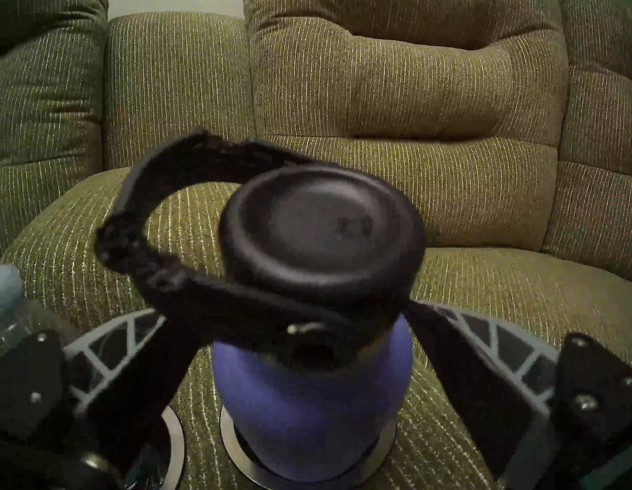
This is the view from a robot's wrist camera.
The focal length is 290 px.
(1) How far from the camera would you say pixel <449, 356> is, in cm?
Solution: 8.5
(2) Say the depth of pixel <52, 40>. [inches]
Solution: 13.1
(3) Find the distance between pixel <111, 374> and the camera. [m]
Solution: 0.057
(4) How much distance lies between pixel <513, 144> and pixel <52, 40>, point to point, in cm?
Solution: 84.5
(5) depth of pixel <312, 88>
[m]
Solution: 0.486
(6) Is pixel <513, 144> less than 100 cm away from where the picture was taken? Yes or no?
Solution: yes
